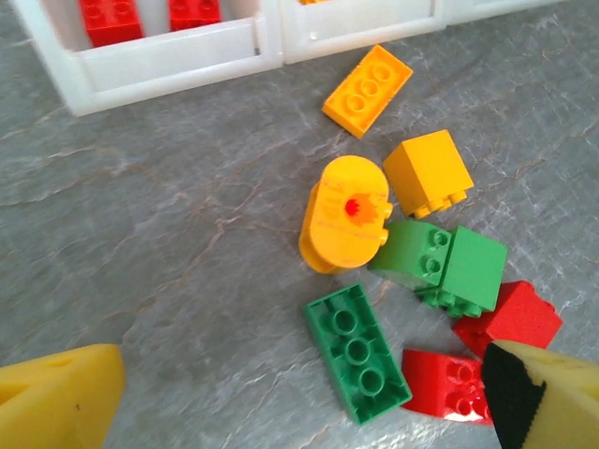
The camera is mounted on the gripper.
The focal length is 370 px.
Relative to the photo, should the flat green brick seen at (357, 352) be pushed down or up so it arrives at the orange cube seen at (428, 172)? up
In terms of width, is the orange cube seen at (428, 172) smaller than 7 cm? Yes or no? yes
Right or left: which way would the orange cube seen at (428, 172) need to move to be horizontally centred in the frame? left
